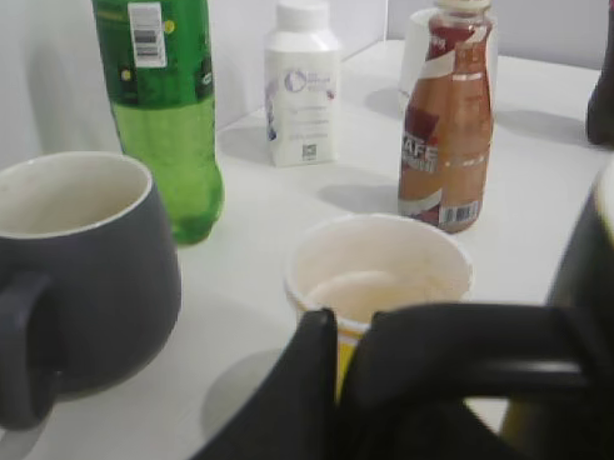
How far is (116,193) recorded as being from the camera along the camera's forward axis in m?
0.313

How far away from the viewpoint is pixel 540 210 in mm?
424

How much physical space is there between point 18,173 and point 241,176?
0.616 feet

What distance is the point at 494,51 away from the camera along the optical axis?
532 mm

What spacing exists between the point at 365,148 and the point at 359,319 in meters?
0.277

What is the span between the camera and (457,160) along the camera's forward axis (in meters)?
0.371

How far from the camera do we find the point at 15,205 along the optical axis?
30.3cm

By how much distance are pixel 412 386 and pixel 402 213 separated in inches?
13.69

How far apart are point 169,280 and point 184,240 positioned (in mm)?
86

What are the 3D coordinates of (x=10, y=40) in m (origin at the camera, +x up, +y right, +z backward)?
(0.111, -0.172, -0.364)

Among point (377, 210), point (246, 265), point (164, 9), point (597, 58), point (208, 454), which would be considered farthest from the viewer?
point (597, 58)

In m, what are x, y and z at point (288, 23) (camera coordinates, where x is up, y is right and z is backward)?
(0.151, -0.014, -0.443)

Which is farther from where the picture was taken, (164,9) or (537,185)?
(537,185)

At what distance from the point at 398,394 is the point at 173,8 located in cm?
28.5

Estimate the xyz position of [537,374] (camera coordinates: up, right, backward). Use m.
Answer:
(-0.016, 0.026, -0.069)

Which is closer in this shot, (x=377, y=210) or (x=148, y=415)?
(x=148, y=415)

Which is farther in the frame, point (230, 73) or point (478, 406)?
point (230, 73)

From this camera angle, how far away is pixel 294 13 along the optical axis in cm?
43.9

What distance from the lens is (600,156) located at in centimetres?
49.3

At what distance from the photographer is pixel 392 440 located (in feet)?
0.259

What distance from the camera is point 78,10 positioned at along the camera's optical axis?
396 mm

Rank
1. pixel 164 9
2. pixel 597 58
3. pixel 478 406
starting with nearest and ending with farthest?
pixel 478 406 → pixel 164 9 → pixel 597 58

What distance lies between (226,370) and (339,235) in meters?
0.092
